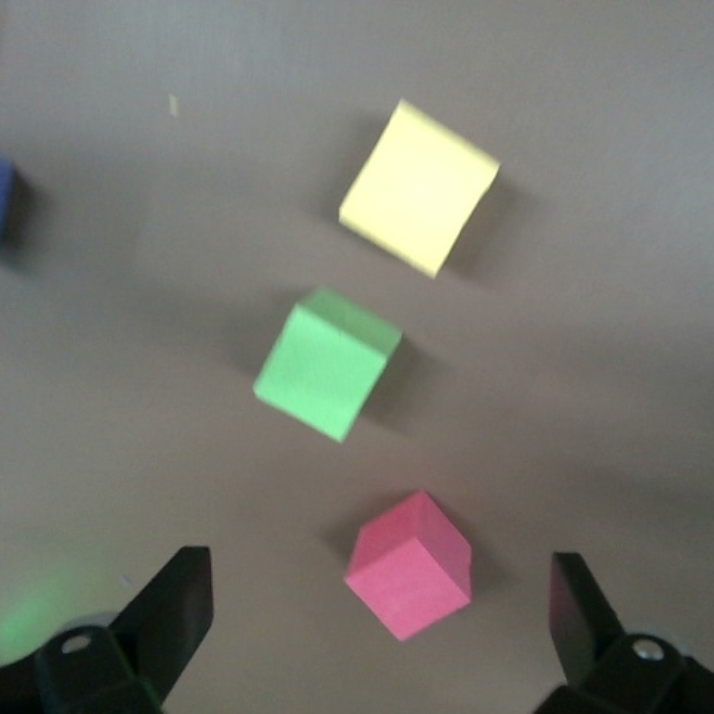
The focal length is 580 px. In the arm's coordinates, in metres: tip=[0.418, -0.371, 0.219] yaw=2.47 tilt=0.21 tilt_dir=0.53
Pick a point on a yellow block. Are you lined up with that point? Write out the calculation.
Yellow block: at (411, 200)
Going straight down, the gripper lands at: (428, 361)
Error right in the picture ≈ -0.003 m
Error up in the picture ≈ 0.104 m
Picture right, in the arm's axes = (cos(yaw), sin(yaw)) = (cos(2.47), sin(2.47)) = (-0.783, 0.622)
Picture up, in the arm's axes = (-sin(yaw), cos(yaw)) = (-0.622, -0.783)
Move = error right × picture right + error up × picture up = -0.003 × (-0.783, 0.622) + 0.104 × (-0.622, -0.783) = (-0.062, -0.083) m
Goal = tip + move = (0.418, -0.371) + (-0.062, -0.083) = (0.356, -0.454) m
Length of the move = √((-0.062)² + (-0.083)²) = 0.104 m
Lined up (within 0.02 m)? 0.104 ≥ 0.02, so no
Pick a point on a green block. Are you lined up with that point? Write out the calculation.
Green block: at (326, 363)
Going straight down, the gripper lands at: (428, 361)
Error right in the picture ≈ -0.054 m
Error up in the picture ≈ 0.016 m
Picture right, in the arm's axes = (cos(yaw), sin(yaw)) = (cos(2.47), sin(2.47)) = (-0.783, 0.622)
Picture up, in the arm's axes = (-sin(yaw), cos(yaw)) = (-0.622, -0.783)
Move = error right × picture right + error up × picture up = -0.054 × (-0.783, 0.622) + 0.016 × (-0.622, -0.783) = (0.032, -0.046) m
Goal = tip + move = (0.418, -0.371) + (0.032, -0.046) = (0.450, -0.417) m
Length of the move = √(0.032² + (-0.046)²) = 0.056 m
Lined up (within 0.02 m)? 0.056 ≥ 0.02, so no
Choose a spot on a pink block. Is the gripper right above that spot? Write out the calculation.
Pink block: at (408, 571)
Going straight down, the gripper lands at: (428, 361)
Error right in the picture ≈ -0.011 m
Error up in the picture ≈ -0.123 m
Picture right, in the arm's axes = (cos(yaw), sin(yaw)) = (cos(2.47), sin(2.47)) = (-0.783, 0.622)
Picture up, in the arm's axes = (-sin(yaw), cos(yaw)) = (-0.622, -0.783)
Move = error right × picture right + error up × picture up = -0.011 × (-0.783, 0.622) + (-0.123) × (-0.622, -0.783) = (0.085, 0.089) m
Goal = tip + move = (0.418, -0.371) + (0.085, 0.089) = (0.503, -0.282) m
Length of the move = √(0.085² + 0.089²) = 0.123 m
Lined up (within 0.02 m)? 0.123 ≥ 0.02, so no
